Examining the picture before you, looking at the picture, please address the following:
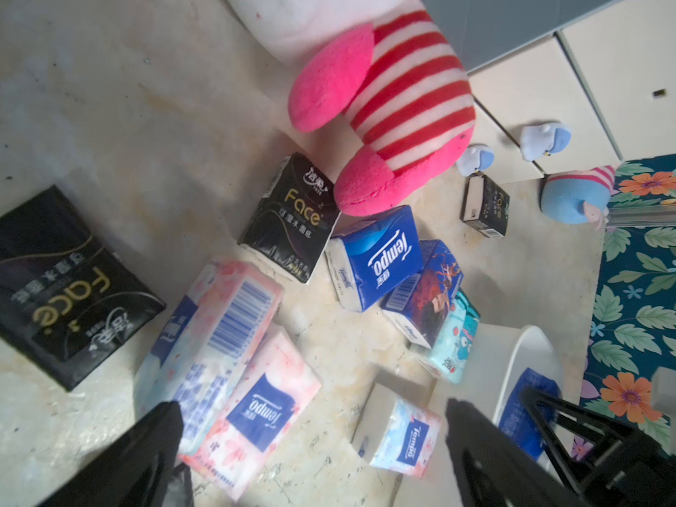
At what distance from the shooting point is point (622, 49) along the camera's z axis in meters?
0.163

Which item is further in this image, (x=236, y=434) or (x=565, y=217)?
(x=565, y=217)

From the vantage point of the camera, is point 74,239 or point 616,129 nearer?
point 74,239

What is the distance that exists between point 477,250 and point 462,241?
3.4 cm

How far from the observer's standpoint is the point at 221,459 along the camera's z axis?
13.8 cm

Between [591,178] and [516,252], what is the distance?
12.6 cm

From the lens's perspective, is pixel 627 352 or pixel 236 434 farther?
pixel 627 352

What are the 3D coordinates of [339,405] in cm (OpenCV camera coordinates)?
(0.0, 11.3, 22.4)

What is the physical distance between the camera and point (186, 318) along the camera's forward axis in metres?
0.121

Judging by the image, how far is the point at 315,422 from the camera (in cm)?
21.1

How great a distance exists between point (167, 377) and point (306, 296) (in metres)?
0.106

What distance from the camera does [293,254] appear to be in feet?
0.545

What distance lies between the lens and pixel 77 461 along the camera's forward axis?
12.5 cm

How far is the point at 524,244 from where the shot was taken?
0.426 m

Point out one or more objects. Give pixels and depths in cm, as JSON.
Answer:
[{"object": "pink packet", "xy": [264, 403], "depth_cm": 15.1}]

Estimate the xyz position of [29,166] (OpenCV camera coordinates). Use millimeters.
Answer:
(-132, -35, 112)

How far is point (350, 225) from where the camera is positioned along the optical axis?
0.222 metres
